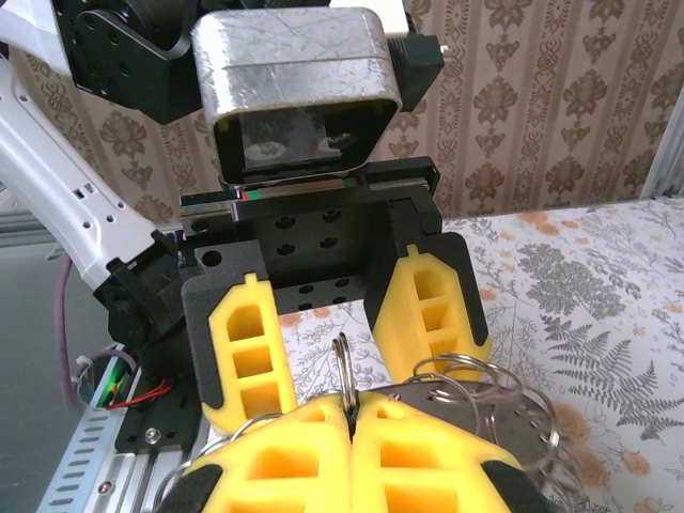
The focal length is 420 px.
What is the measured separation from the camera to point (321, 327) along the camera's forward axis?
48.6cm

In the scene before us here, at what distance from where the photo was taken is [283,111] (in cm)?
8.8

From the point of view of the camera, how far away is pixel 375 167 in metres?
0.158

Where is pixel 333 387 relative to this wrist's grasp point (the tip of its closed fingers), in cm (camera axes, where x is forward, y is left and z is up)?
(32.4, 1.2, -9.6)

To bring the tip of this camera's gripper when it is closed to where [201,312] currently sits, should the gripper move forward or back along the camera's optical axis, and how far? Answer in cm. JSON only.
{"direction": "forward", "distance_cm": 2.8}

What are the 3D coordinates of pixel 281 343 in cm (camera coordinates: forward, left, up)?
(12.4, 1.9, -2.6)

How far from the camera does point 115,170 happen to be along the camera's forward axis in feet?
2.121

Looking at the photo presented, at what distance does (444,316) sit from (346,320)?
35.7cm

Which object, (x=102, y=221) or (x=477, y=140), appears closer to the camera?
(x=102, y=221)

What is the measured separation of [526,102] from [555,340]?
15.21 inches

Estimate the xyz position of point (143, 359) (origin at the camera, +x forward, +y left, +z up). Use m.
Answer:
(0.401, 0.195, -0.100)

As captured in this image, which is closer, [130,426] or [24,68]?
[130,426]

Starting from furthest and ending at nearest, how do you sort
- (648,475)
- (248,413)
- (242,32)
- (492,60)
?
(492,60), (648,475), (248,413), (242,32)

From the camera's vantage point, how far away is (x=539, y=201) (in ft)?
2.445

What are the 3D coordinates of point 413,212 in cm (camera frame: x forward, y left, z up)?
(14.7, -2.4, 1.5)

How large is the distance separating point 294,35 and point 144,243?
1.044ft

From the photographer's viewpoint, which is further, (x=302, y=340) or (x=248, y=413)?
(x=302, y=340)

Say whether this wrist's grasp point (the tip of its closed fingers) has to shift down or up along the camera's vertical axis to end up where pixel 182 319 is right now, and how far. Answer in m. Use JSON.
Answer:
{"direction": "down", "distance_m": 0.025}

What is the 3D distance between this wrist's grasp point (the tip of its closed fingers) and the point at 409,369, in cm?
5.5

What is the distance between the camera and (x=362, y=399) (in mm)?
86

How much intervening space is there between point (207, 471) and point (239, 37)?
0.081m

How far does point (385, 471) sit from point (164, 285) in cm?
33.8

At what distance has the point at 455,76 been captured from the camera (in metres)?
0.610

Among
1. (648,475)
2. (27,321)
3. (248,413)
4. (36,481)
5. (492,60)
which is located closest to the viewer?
(248,413)

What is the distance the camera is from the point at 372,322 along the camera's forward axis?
18.1cm

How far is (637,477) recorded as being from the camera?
1.074 feet

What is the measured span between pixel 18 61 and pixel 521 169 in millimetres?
760
